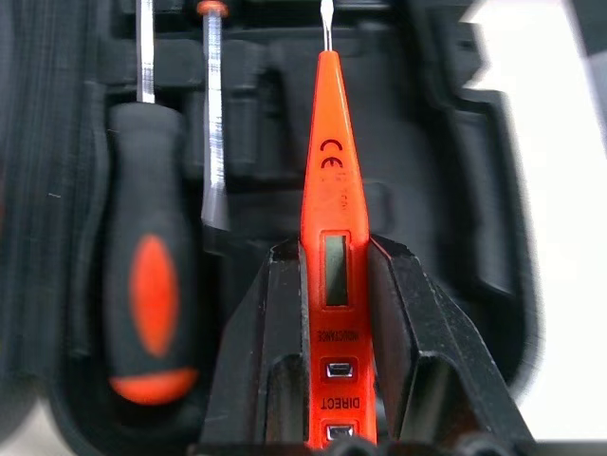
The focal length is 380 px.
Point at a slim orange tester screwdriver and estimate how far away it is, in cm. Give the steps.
Pixel: (332, 200)
Edges: (327, 48), (341, 426)
Apparent span = √((341 - 327)² + (426 - 48)²) = 378 px
True span ≈ 9.5 cm
Distance from the camera = focal length · true span / apparent span = 380 · 9.5 / 378 = 9.6 cm
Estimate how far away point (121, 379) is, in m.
0.098
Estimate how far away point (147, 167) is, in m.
0.114
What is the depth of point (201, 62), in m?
0.127
